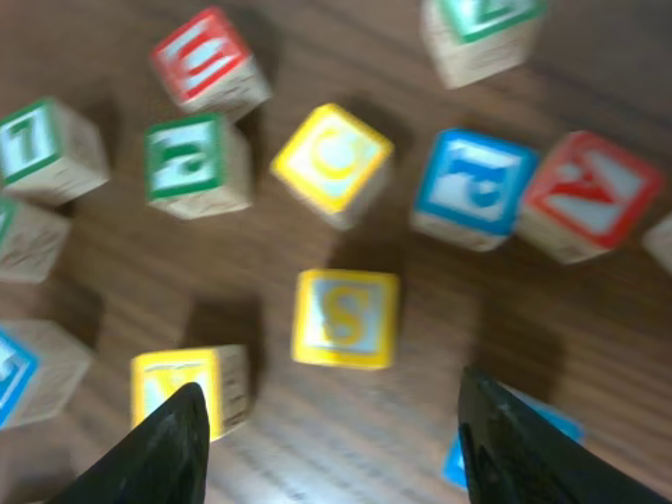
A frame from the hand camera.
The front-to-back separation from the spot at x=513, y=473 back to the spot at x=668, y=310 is 3.5 inches.
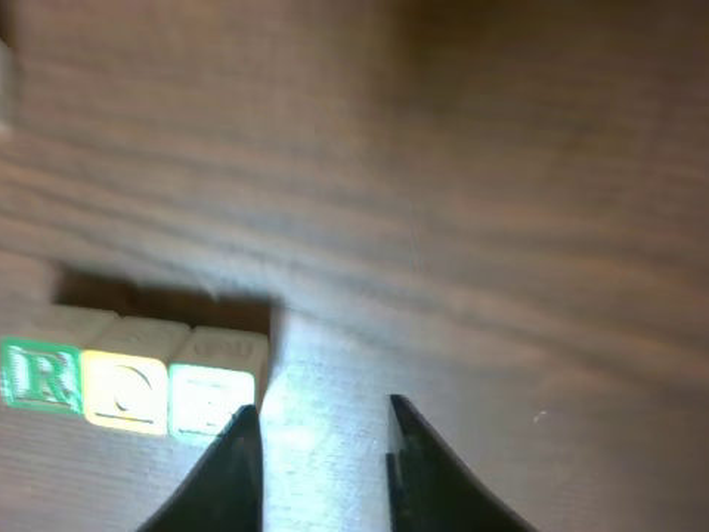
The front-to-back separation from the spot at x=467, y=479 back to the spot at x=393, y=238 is 4.4 inches.
